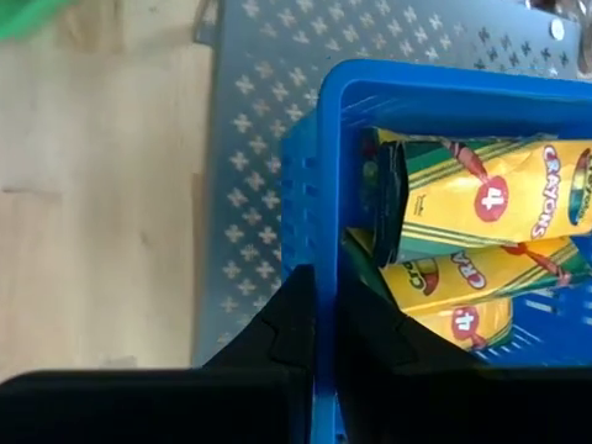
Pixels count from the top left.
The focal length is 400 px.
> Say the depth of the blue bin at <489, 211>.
about 13.3 centimetres
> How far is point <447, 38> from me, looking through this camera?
about 21.3 centimetres
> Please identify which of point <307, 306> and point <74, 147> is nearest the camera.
point <307, 306>
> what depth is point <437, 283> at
about 13.3 centimetres
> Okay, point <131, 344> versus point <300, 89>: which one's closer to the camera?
point <300, 89>
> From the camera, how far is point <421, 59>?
about 20.8 centimetres
